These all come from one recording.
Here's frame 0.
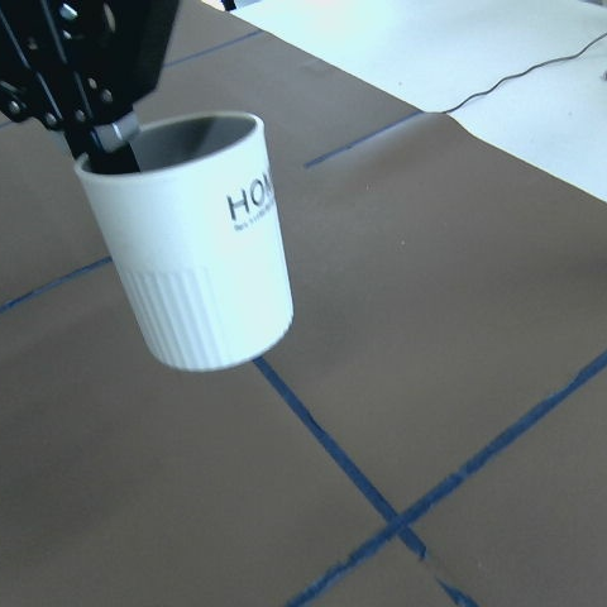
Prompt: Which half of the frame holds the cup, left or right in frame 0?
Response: left

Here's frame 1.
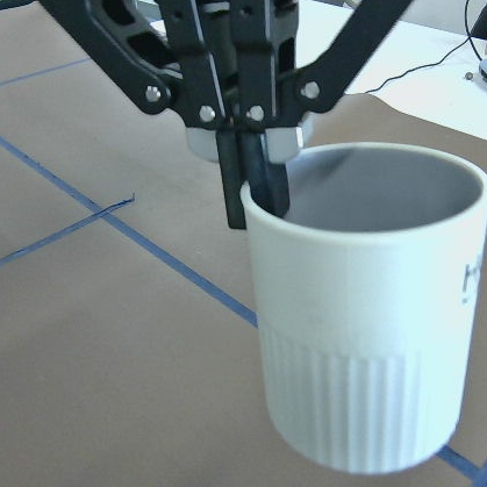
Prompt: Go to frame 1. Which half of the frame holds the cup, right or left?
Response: right

